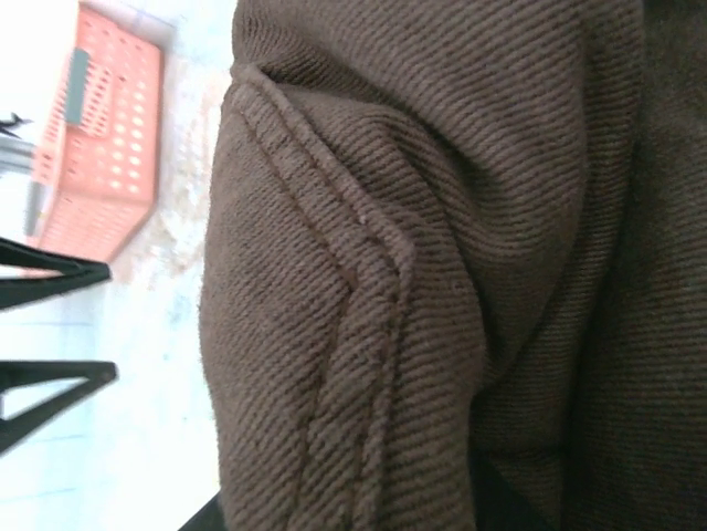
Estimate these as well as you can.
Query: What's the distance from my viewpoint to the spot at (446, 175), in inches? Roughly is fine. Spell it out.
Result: Three inches.
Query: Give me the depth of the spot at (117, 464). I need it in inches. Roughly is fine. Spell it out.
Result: Sixteen inches.
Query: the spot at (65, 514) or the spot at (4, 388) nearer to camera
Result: The spot at (4, 388).
